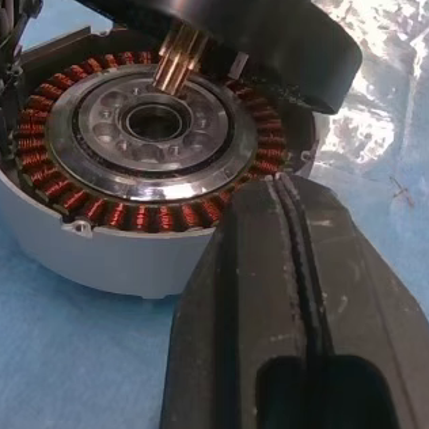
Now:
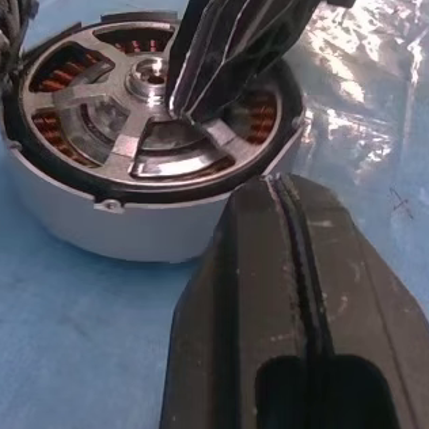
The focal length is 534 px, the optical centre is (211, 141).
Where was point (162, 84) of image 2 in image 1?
moved
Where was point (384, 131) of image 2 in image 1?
[386, 121]
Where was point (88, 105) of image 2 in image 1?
moved
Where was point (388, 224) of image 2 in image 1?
[388, 211]
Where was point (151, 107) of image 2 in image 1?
moved
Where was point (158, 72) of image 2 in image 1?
moved
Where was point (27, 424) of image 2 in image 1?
[17, 393]
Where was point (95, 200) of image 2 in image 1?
moved
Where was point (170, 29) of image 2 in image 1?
moved
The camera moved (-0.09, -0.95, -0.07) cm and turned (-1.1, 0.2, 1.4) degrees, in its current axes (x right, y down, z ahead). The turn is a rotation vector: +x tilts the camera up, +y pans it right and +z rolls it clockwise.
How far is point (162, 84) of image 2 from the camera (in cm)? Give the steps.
Same point in image 1: it moved, so can't triangulate
Estimated depth ≈ 14.7 cm
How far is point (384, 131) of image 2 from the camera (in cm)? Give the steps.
Same point in image 1: (386, 121)
Lens distortion: small
With the camera's turn undone = (386, 121) rotated by (1.1, -0.2, -1.4) degrees = (383, 107)
Shift in y = 107 − 131 = -24 px
Pixels from centre = 107 − 141 = -34 px
Depth = (focal length × move down − pixels from centre × move ahead) / shift = (534 × (-0.95) − (-34) × (-0.07)) / (-24) = (-507.3 − 2.38) / (-24) = -509.68 / (-24) = 21.2 cm
